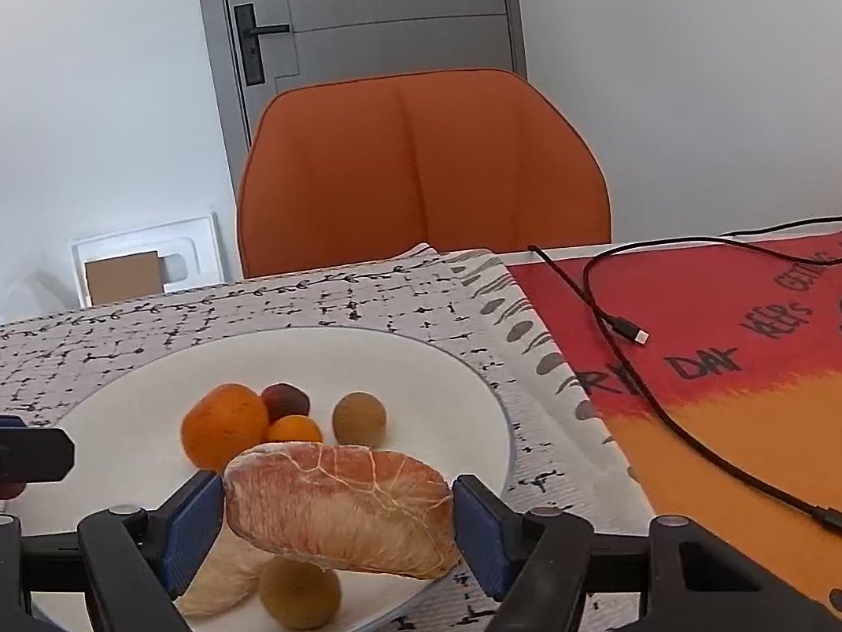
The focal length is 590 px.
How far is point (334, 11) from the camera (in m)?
1.44
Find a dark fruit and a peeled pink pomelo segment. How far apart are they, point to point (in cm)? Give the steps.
Dark fruit: at (286, 402), depth ≈ 26.9 cm
Peeled pink pomelo segment: at (341, 518), depth ≈ 13.5 cm
Gap across the image ≈ 2.9 cm
Depth gap = 26.9 - 13.5 = 13.4 cm
Distance = sqrt(gap across the image^2 + depth gap^2) = sqrt(2.9^2 + 13.4^2) = 13.7 cm
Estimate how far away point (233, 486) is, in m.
0.14
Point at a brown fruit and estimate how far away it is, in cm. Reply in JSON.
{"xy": [301, 593], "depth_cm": 17.2}
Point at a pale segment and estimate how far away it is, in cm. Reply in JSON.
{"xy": [223, 579], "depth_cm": 19.3}
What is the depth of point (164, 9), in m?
1.41
